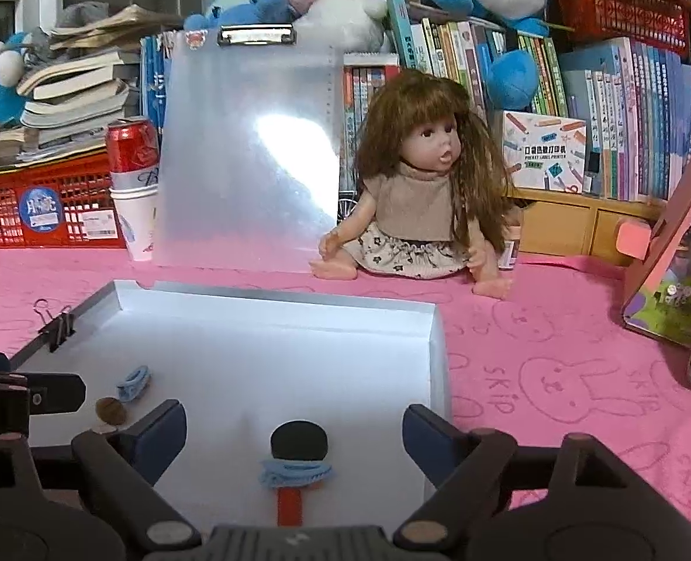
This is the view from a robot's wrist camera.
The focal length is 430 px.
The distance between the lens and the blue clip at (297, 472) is 8.4 inches.
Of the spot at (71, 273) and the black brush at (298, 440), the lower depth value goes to the black brush at (298, 440).
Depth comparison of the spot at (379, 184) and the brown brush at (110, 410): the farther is the spot at (379, 184).
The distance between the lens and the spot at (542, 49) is 19.9 inches.
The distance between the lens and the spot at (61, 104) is 19.6 inches.
